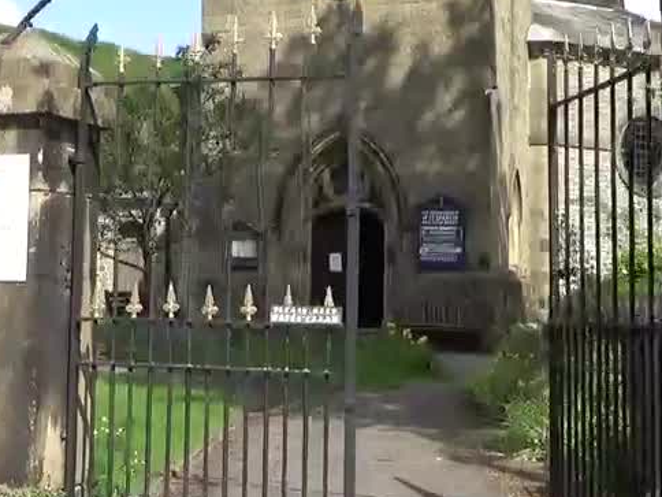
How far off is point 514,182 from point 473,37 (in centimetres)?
327

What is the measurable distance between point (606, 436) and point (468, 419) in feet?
21.3

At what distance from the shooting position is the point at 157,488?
9.13m

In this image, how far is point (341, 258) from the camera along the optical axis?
73.1ft

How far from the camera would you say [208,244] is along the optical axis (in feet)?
67.5

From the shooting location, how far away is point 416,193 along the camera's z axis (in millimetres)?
21480

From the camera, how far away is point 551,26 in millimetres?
31051

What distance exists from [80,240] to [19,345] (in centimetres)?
68

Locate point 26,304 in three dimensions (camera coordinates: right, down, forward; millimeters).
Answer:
(-1693, 310, 6935)

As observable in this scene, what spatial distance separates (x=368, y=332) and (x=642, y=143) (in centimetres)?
1166

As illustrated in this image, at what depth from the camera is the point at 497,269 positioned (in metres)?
21.0

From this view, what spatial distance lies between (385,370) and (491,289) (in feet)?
14.8

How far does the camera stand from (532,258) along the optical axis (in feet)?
80.3

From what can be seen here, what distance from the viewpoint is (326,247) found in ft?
76.9

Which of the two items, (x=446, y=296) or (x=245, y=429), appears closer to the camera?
(x=245, y=429)

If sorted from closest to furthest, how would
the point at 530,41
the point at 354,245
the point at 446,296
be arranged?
the point at 354,245
the point at 446,296
the point at 530,41

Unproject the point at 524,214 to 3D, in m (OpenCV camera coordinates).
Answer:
(3.77, -0.67, 24.17)

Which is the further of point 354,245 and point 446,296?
point 446,296

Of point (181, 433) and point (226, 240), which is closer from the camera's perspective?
point (226, 240)

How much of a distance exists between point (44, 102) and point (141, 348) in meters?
7.10

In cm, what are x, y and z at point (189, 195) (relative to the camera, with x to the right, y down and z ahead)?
(-84, -32, 736)

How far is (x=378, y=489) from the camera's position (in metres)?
9.52

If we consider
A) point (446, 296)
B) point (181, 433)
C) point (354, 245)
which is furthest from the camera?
point (446, 296)
